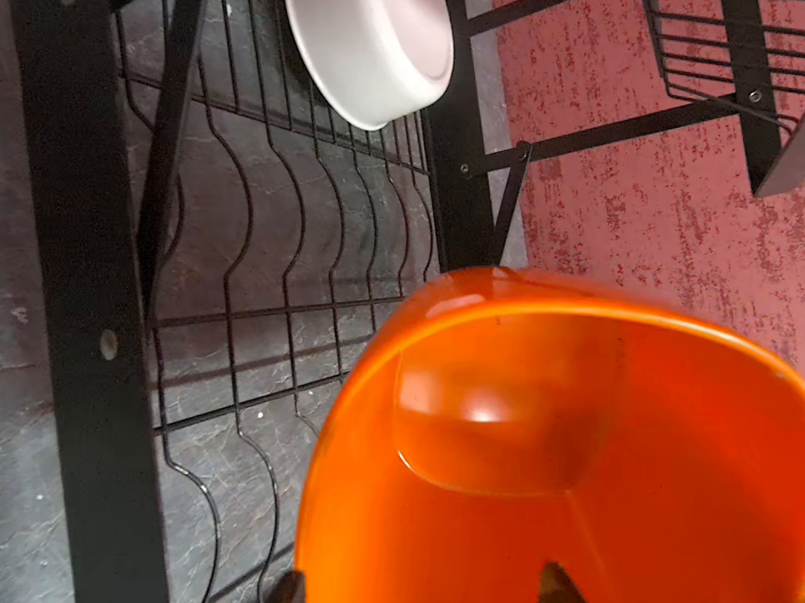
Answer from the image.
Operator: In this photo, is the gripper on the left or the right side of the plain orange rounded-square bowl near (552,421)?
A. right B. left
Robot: B. left
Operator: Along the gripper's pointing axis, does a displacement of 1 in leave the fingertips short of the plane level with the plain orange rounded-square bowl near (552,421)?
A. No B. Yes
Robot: B. Yes
